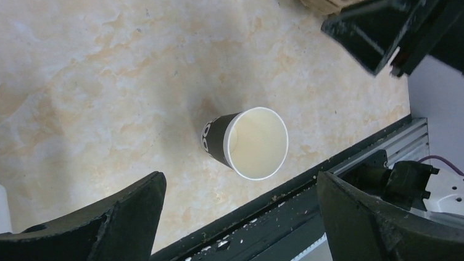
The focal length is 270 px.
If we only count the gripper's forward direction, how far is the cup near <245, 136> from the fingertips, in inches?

7

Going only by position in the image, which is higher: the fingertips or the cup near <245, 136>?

the cup near <245, 136>

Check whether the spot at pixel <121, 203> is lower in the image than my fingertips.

yes

